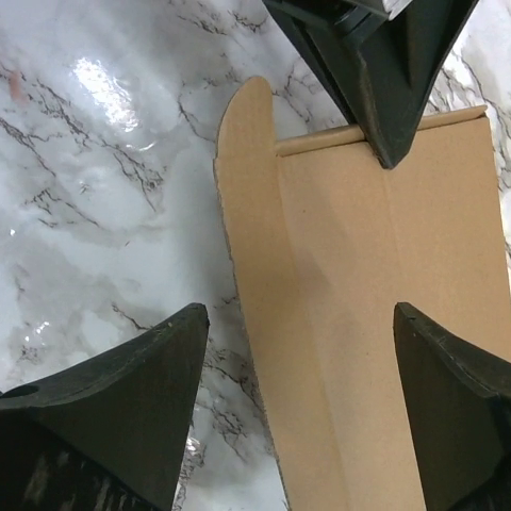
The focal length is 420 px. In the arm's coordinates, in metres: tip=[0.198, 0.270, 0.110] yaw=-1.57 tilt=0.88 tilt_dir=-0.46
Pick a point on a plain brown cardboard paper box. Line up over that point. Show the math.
Plain brown cardboard paper box: at (338, 238)
Where the gripper would land: (282, 305)
Gap right in the picture ≈ 0.028 m
Gap up in the picture ≈ 0.024 m
Picture right, in the arm's axes = (cos(yaw), sin(yaw)) = (cos(-1.57), sin(-1.57)) = (0.001, -1.000)
Picture up, in the arm's axes = (-sin(yaw), cos(yaw)) = (1.000, 0.001)
Move = gap right × picture right + gap up × picture up = 0.028 × (0.001, -1.000) + 0.024 × (1.000, 0.001) = (0.024, -0.028) m
Goal = tip + move = (0.198, 0.270) + (0.024, -0.028) = (0.222, 0.242) m
Distance to move = √(0.024² + (-0.028)²) = 0.037 m
Lined up already (within 0.02 m)? 0.037 ≥ 0.02, so no
